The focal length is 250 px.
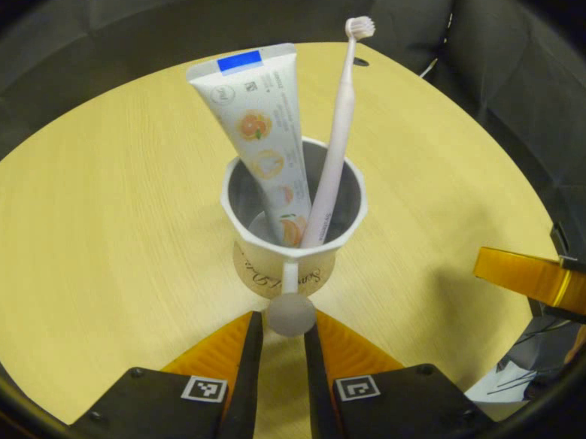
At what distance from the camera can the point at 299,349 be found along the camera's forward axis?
0.576ft

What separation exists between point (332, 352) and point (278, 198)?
0.10 metres

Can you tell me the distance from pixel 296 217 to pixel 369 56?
0.64m

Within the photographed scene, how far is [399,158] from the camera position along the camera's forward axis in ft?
0.96

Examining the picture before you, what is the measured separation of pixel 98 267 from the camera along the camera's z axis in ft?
0.62

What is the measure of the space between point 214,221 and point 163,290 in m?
0.09

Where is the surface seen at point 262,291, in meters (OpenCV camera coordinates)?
(-0.026, 0.070, 0.195)

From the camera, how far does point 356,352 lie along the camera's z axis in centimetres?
9.2

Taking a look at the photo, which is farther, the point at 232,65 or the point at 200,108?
the point at 200,108

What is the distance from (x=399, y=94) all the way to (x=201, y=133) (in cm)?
38.5

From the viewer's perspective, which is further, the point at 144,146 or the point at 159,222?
the point at 144,146

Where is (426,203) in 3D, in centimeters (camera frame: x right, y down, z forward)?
(16.5, -2.2, 26.1)

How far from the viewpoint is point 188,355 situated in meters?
0.09

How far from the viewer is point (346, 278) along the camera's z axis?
21.4 cm

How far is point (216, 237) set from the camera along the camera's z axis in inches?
8.62

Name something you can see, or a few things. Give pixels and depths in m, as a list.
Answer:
- cup (291, 259): 0.115 m

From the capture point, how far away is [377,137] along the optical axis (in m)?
0.31

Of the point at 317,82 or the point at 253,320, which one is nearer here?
the point at 253,320
